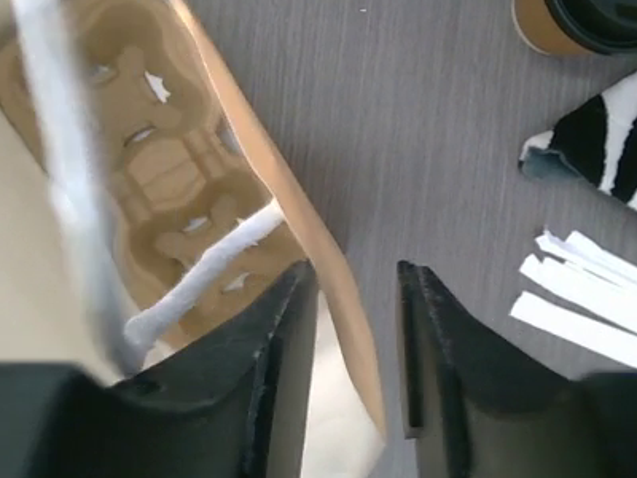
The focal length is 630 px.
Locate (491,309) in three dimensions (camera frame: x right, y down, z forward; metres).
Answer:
(0.119, 0.049, 0.425)

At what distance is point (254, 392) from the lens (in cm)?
8.4

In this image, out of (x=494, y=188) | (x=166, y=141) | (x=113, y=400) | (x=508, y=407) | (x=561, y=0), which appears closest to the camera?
(x=113, y=400)

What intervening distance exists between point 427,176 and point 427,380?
1.025ft

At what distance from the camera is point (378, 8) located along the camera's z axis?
39.6 cm

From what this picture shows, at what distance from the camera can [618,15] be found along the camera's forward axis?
0.301 metres

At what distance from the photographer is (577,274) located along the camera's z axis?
0.420 metres

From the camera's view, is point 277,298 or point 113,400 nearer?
point 113,400

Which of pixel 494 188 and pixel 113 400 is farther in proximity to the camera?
pixel 494 188

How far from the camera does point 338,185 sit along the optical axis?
0.409 meters

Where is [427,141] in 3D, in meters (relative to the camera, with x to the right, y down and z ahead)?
(0.073, -0.065, 0.408)

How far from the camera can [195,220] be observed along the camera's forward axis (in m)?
0.390

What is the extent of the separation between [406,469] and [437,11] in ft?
1.021

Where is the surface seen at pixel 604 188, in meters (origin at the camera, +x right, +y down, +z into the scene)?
(0.183, -0.032, 0.385)

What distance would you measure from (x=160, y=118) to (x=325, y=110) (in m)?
0.103

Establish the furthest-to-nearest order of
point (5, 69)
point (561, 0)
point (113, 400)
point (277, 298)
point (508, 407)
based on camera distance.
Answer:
point (5, 69), point (561, 0), point (277, 298), point (508, 407), point (113, 400)

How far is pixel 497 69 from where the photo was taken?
1.324 ft

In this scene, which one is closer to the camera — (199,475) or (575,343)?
(199,475)

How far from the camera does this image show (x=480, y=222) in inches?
16.40

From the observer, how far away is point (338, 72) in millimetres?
400

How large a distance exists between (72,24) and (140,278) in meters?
0.149

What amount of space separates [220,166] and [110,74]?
0.083 meters

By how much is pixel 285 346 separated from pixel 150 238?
29.0 centimetres
